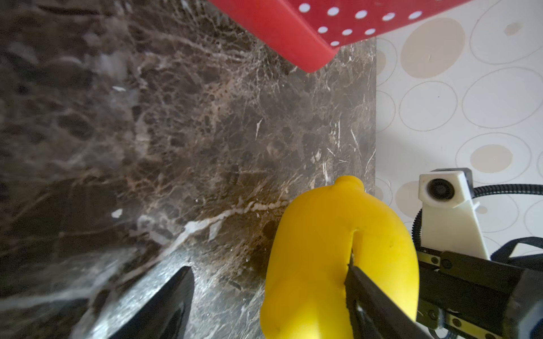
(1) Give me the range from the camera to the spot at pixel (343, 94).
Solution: approximately 11.3 inches
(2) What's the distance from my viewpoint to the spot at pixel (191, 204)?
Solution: approximately 4.5 inches
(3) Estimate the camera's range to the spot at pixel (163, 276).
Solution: approximately 4.1 inches
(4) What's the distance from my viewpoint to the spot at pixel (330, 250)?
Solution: approximately 4.1 inches
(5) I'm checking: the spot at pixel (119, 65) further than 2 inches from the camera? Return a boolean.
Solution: true
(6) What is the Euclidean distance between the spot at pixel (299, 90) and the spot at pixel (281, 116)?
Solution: approximately 1.7 inches
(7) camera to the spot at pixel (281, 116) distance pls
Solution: approximately 6.9 inches
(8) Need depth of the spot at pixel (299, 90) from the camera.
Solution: approximately 7.7 inches
